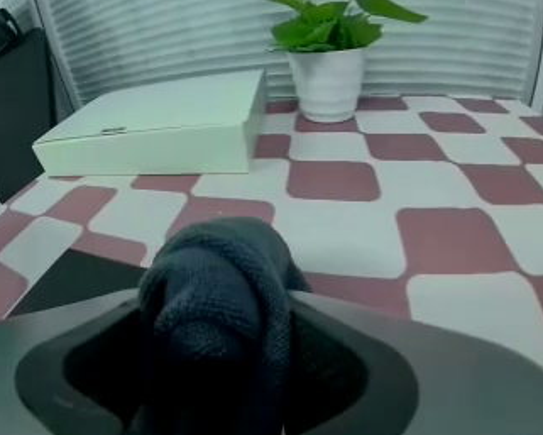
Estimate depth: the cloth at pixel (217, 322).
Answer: The cloth at pixel (217, 322) sits about 8.2 centimetres away.
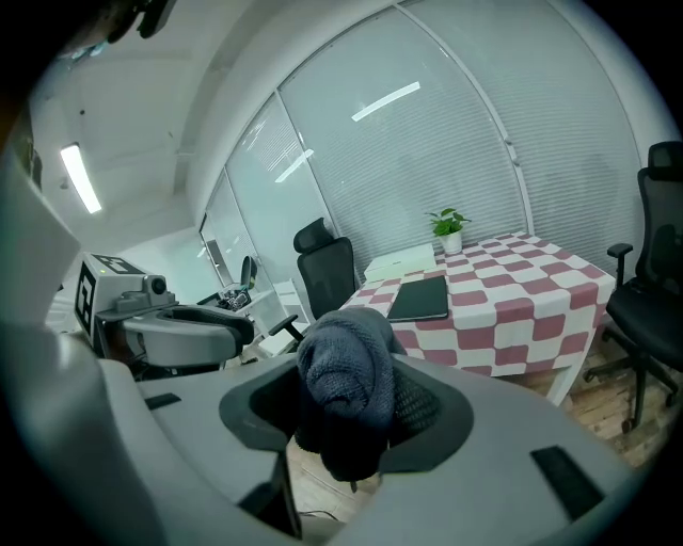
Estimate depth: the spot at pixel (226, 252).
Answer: The spot at pixel (226, 252) sits about 215.3 centimetres away.
